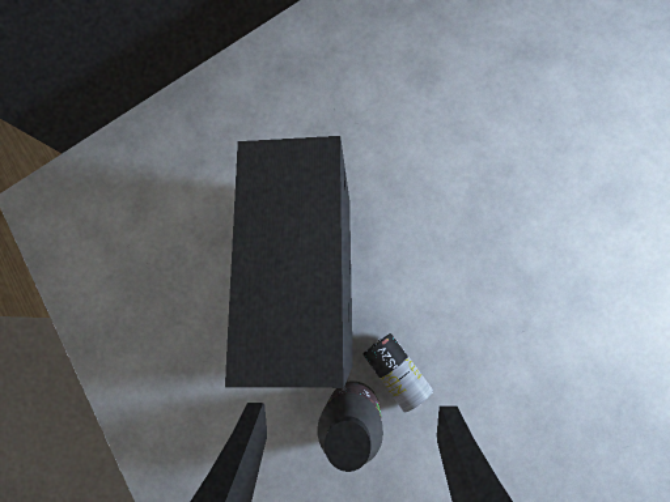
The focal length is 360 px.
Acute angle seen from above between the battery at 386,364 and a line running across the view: 54 deg
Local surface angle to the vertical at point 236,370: 90 deg
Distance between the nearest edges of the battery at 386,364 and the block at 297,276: 1.0 centimeters
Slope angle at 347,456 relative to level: 0 deg
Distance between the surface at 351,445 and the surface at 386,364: 9.4 centimeters
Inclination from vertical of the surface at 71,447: 0 deg
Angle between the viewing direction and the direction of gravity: 13 deg
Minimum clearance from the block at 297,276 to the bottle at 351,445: 1.4 centimeters
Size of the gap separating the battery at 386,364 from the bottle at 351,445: 1.2 centimeters
